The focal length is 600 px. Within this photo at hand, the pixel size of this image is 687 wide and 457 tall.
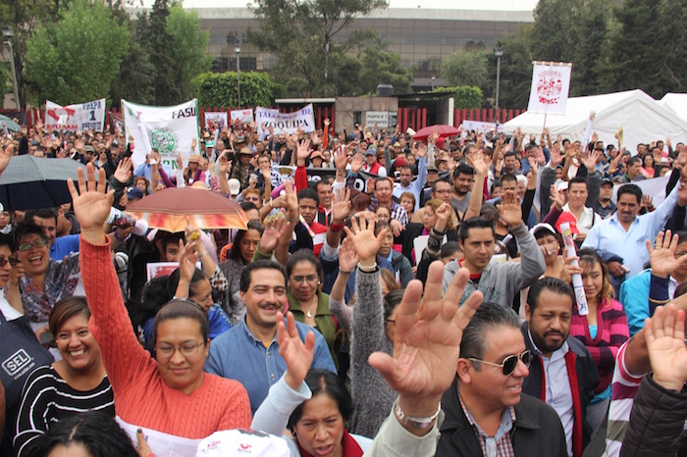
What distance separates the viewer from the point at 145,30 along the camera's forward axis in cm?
4947

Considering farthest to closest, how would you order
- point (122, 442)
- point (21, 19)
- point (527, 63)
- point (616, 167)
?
point (527, 63) → point (21, 19) → point (616, 167) → point (122, 442)

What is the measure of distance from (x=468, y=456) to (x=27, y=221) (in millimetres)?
3853

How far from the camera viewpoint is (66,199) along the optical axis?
5.19 meters

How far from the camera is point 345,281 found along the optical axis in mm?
3559

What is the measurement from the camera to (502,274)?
3934 mm

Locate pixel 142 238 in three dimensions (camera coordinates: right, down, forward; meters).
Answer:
(-1.69, 0.09, 5.05)

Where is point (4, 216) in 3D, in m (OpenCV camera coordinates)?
(-2.80, -0.10, 4.96)

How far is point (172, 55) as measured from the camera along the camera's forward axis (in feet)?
175

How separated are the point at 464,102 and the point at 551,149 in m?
40.2

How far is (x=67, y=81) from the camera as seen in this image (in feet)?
112

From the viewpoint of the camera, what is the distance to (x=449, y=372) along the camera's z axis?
1772 millimetres

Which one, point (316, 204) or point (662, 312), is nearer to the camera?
point (662, 312)

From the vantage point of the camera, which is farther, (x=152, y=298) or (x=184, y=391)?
(x=152, y=298)

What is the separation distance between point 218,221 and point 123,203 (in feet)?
7.67

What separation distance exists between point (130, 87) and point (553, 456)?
46593 millimetres

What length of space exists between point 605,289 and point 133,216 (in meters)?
3.48

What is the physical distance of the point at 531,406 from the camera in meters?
2.39

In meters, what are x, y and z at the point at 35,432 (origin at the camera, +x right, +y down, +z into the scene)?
(-1.29, 0.86, 2.51)

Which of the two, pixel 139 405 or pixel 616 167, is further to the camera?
pixel 616 167

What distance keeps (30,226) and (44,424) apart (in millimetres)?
1759

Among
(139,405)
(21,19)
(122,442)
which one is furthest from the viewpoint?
(21,19)

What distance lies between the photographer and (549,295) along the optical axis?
10.2ft
